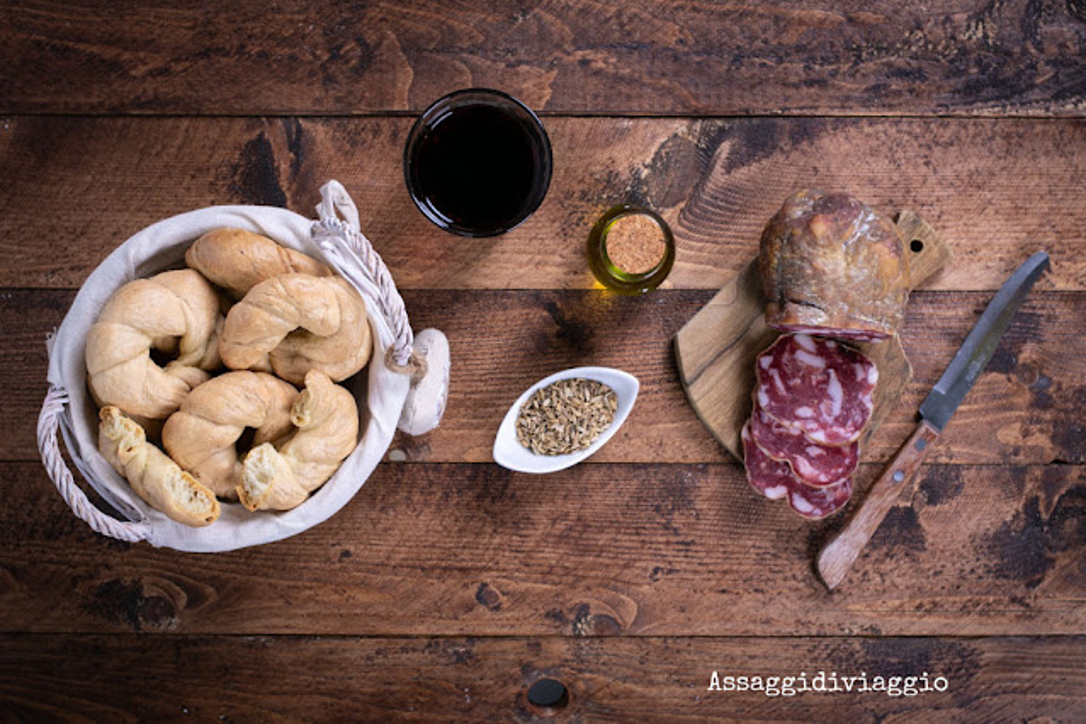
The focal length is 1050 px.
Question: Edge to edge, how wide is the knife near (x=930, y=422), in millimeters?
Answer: 17 millimeters.

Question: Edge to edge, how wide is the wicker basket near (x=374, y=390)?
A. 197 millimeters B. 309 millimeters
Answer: A

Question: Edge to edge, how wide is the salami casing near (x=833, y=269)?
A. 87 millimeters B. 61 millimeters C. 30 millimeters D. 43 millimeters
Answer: A

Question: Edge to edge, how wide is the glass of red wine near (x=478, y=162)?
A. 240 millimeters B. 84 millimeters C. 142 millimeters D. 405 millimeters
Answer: B

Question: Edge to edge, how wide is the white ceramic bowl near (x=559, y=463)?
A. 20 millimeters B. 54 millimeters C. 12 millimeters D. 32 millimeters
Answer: B

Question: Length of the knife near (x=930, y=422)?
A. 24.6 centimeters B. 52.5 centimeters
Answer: A

